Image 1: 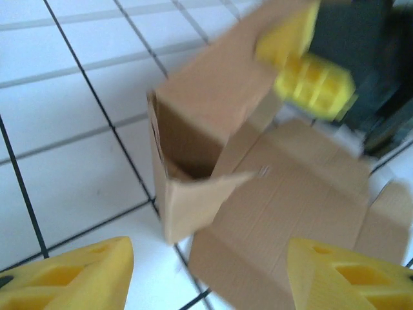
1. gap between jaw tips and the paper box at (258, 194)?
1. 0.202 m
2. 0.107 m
1. 0.202 m
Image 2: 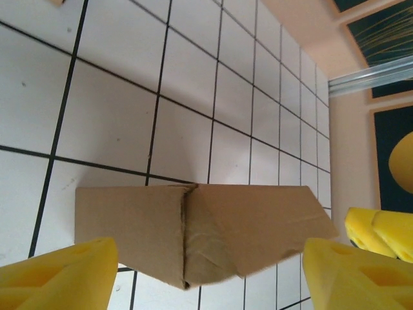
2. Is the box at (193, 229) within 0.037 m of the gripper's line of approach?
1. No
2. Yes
2. Yes
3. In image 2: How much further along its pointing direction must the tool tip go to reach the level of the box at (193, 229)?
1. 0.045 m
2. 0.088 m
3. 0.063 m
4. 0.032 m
4. 0.032 m
